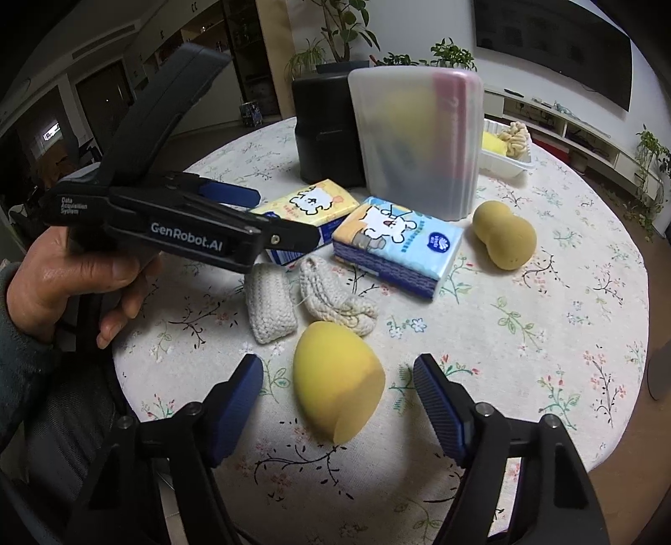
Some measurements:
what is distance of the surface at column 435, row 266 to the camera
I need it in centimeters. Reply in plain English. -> The surface at column 435, row 266 sits 13.5 cm from the camera.
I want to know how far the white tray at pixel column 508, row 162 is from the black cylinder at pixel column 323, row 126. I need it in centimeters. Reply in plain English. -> Going straight from the white tray at pixel column 508, row 162 to the black cylinder at pixel column 323, row 126 covers 19.9 cm.
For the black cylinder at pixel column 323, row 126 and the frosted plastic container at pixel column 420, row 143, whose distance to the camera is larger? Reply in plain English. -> Of the black cylinder at pixel column 323, row 126 and the frosted plastic container at pixel column 420, row 143, the camera is farther from the black cylinder.
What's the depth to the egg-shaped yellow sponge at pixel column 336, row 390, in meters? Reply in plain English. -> The estimated depth of the egg-shaped yellow sponge at pixel column 336, row 390 from the camera is 0.090 m.
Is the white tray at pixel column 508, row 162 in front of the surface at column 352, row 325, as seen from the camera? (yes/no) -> No
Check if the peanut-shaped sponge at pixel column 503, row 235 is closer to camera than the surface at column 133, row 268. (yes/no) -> No
